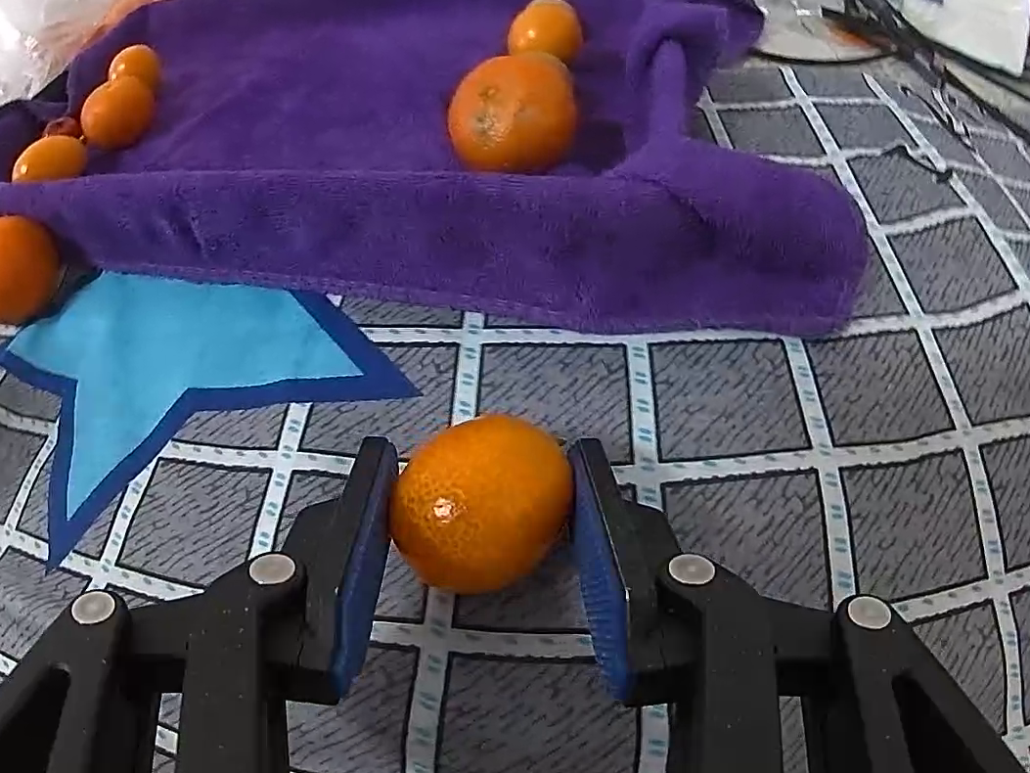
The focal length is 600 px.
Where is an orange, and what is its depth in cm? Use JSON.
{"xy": [482, 503], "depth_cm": 9.9}
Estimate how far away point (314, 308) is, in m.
0.17
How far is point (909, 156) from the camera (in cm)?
18.0
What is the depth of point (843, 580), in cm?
10.0
